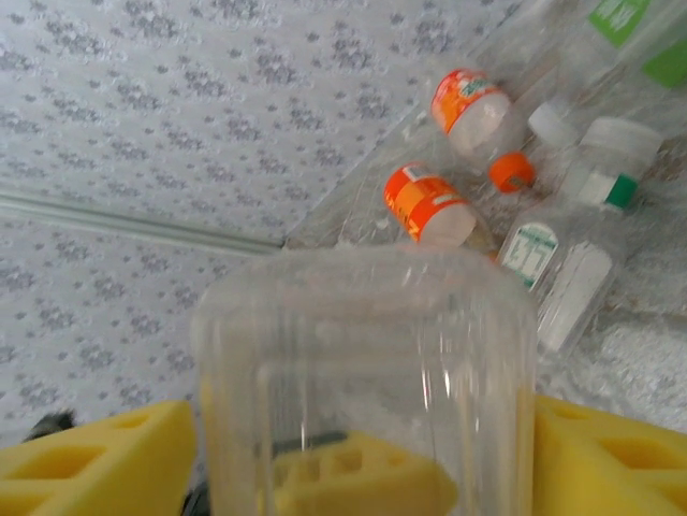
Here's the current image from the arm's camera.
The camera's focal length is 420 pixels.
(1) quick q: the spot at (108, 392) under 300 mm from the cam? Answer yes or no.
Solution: No
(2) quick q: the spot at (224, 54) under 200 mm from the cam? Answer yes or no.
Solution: No
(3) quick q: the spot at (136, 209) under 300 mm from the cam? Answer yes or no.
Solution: No
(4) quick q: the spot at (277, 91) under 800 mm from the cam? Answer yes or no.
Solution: Yes
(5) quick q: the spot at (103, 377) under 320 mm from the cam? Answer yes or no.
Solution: No
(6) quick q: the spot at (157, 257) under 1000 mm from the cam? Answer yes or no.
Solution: Yes
